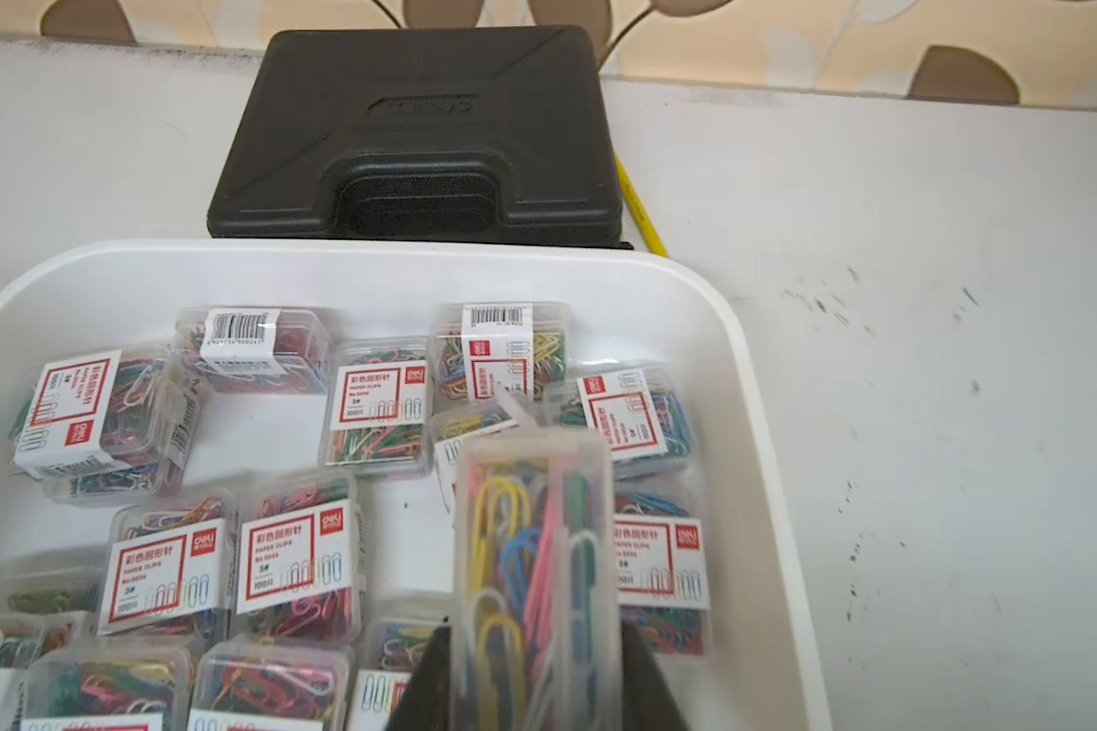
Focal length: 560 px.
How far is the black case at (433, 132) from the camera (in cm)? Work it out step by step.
Real span ≈ 23.2 cm
Edges: (239, 128), (609, 137)
Span in the image = √((609 - 239)² + (137 - 128)²) = 370 px
Distance from the camera = focal length × real span / span in the image = 560 × 23.2 / 370 = 35.1 cm
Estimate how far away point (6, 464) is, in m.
0.265
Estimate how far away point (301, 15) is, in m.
0.494
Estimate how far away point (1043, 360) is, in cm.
33.5
